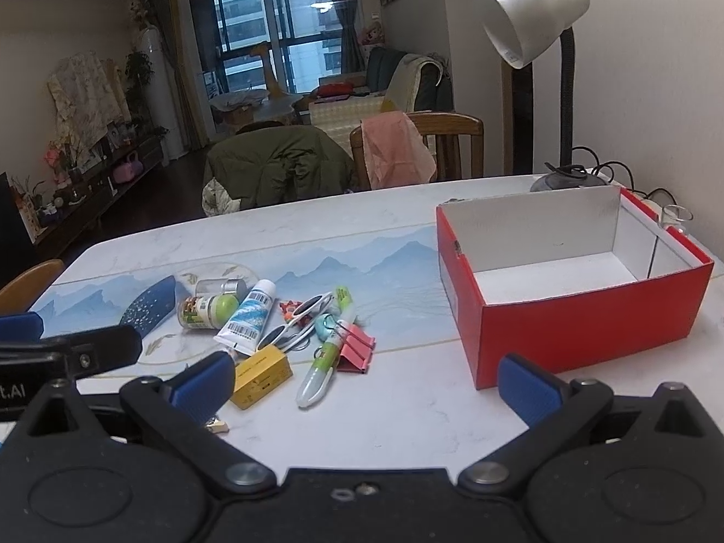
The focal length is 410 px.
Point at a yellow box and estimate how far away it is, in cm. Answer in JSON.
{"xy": [260, 376], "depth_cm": 39.6}
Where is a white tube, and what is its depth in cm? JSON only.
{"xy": [248, 318], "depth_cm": 48.5}
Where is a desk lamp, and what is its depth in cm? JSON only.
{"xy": [535, 31], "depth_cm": 45.3}
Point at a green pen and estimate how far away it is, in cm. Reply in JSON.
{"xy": [321, 370], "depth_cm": 40.9}
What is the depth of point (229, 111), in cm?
320.1
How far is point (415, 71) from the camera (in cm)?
207.3
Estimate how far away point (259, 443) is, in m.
0.354
